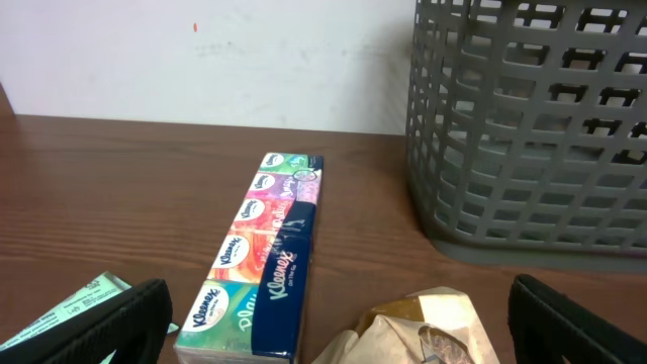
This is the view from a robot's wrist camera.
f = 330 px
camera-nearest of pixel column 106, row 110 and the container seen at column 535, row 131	the container seen at column 535, row 131
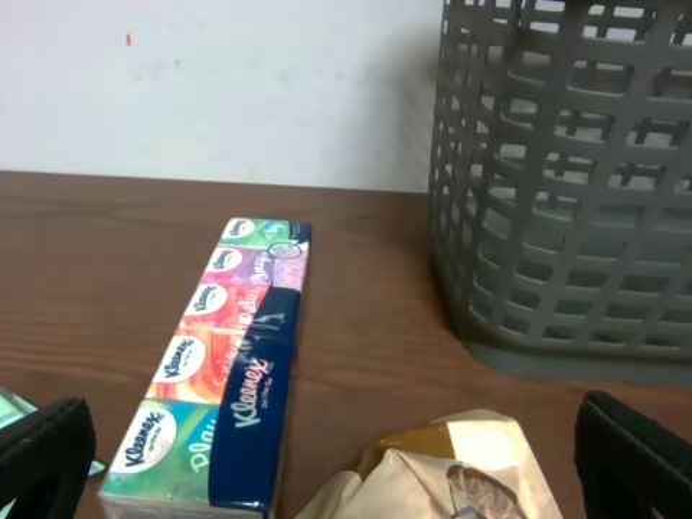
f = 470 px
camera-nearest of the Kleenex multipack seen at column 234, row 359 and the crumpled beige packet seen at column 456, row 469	the crumpled beige packet
